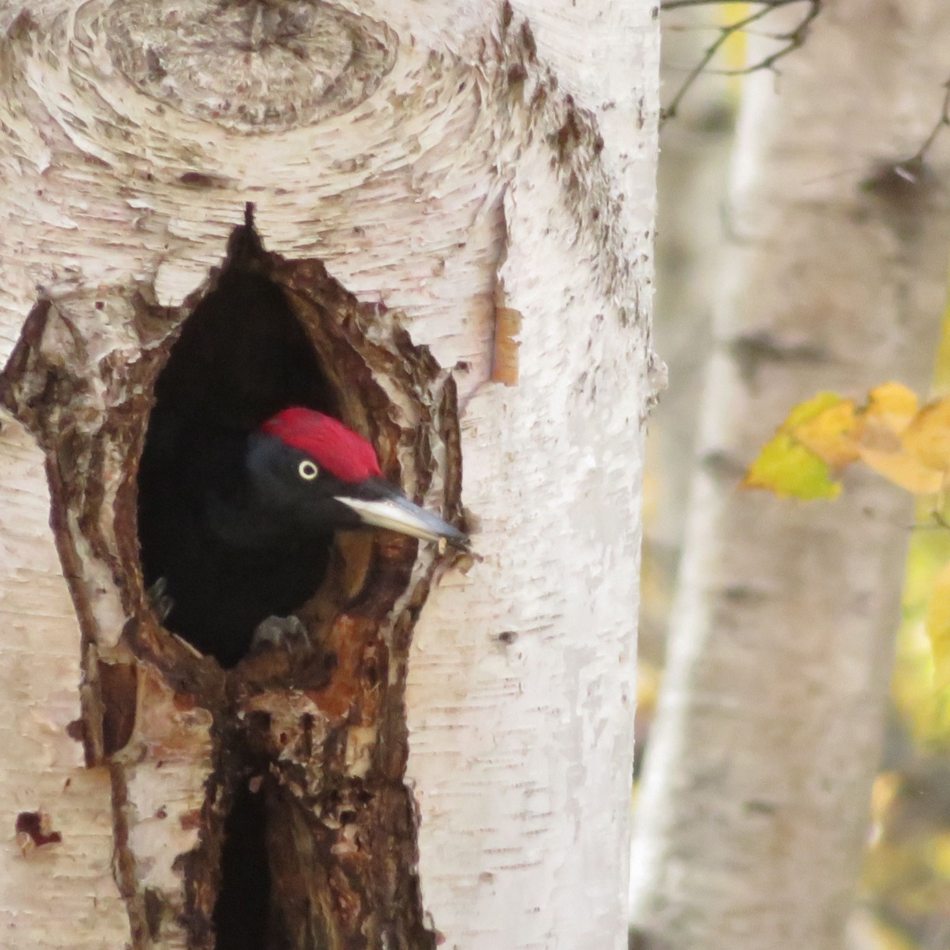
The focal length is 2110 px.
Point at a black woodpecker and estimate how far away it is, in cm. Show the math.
Location: (255, 518)
Opposite edges: (144, 561), (381, 472)
Size in the image = √((381 - 144)² + (561 - 472)²) = 253 px
Physical size ≈ 11.0 cm
Depth = focal length · physical size / size in the image = 2110 · 11.0 / 253 = 91.7 cm
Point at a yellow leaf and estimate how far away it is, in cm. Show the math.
Location: (790, 471)
Opposite edges: (754, 461), (840, 485)
Size in the image = √((840 - 754)² + (485 - 461)²) = 89 px
Physical size ≈ 3.6 cm
Depth = focal length · physical size / size in the image = 2110 · 3.6 / 89 = 85.3 cm
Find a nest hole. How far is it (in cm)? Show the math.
Location: (210, 459)
Opposite edges: (206, 653), (248, 227)
Size in the image = √((248 - 206)² + (653 - 227)²) = 428 px
Physical size ≈ 18.9 cm
Depth = focal length · physical size / size in the image = 2110 · 18.9 / 428 = 93.2 cm
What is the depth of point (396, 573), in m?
0.659
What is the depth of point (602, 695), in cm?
64.5
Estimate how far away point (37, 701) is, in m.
0.604
